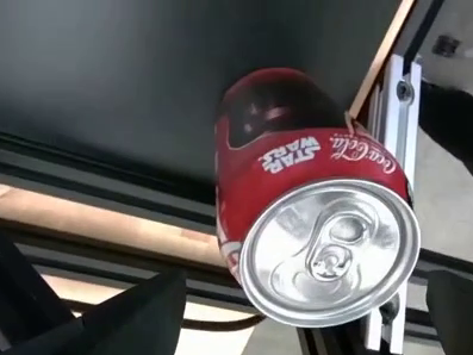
Give me the range from the camera to the red can @ (310,195). No need to be exact. Use a full sentence.
Answer:
The red can @ (310,195) appears at a camera distance of 10 cm.
sideways + vertical offset from gripper axis to the red can @ (310,195)
No need to be exact. Use a full sentence.
Answer:
For a straight-on approach to the red can @ (310,195), shift the end effector 0 cm right and 3 cm up.
